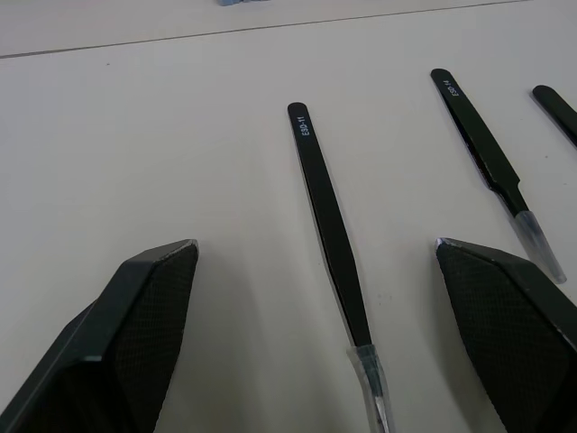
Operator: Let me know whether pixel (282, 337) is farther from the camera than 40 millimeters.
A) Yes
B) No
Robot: A) Yes
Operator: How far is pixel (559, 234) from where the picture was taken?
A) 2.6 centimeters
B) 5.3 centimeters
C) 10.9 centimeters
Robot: C) 10.9 centimeters
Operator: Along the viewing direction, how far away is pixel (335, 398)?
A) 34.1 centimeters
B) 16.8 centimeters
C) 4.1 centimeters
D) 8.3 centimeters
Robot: D) 8.3 centimeters
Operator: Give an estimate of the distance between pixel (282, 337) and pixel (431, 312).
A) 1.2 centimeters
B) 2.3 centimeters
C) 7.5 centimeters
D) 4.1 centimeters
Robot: D) 4.1 centimeters
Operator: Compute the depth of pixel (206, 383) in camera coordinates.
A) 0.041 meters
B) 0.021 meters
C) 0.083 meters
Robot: C) 0.083 meters
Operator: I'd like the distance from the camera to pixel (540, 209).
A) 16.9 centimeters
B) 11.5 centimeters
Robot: B) 11.5 centimeters
